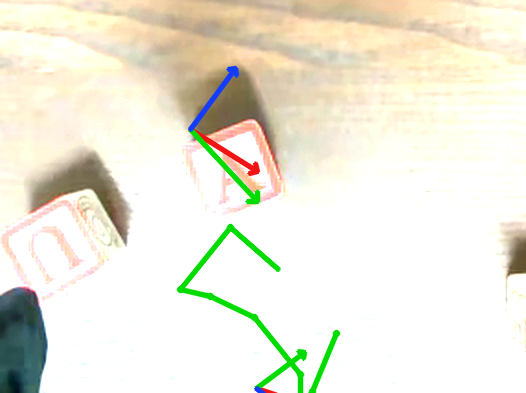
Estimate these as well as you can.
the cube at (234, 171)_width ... 3.0 cm
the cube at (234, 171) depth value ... 21.6 cm
